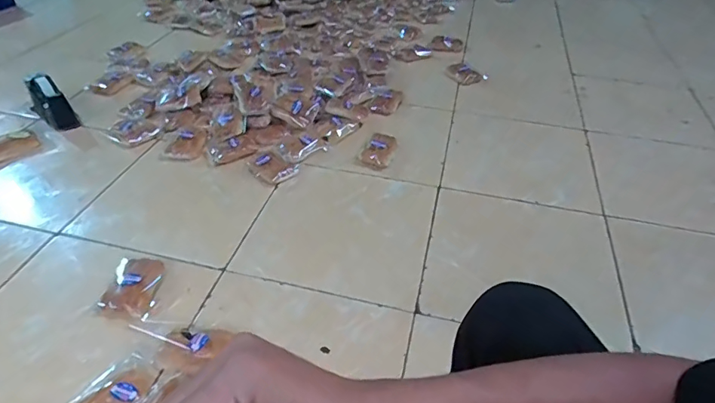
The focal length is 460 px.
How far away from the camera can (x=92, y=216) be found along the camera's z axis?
107.3 centimetres

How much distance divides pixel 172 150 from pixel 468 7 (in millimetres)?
1840

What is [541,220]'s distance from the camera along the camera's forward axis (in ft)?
3.713

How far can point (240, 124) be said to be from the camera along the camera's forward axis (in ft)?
4.289

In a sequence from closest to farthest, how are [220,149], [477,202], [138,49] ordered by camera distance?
[477,202] < [220,149] < [138,49]

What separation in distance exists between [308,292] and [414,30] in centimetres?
147.8

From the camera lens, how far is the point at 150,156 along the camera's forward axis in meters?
1.263

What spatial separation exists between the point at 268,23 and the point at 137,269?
4.674 feet

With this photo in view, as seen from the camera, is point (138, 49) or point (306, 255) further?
point (138, 49)

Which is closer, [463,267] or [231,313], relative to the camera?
[231,313]

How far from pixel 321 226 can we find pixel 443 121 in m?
0.604

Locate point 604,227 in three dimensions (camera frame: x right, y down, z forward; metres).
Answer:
(0.596, 0.063, 1.115)

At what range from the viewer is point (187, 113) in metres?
1.391

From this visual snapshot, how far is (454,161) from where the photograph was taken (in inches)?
54.36

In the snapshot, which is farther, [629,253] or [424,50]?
[424,50]

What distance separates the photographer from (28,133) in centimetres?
129.8

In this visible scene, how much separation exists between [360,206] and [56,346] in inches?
26.70

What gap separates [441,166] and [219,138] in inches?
24.61

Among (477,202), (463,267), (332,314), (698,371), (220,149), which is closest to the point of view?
(698,371)

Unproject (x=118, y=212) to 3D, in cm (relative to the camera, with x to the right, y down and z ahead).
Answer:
(-55.9, 2.6, 108.1)

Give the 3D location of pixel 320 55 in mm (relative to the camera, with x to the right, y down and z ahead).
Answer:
(-137, -548, 1735)

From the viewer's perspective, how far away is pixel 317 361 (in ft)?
2.729

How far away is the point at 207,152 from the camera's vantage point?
4.199ft
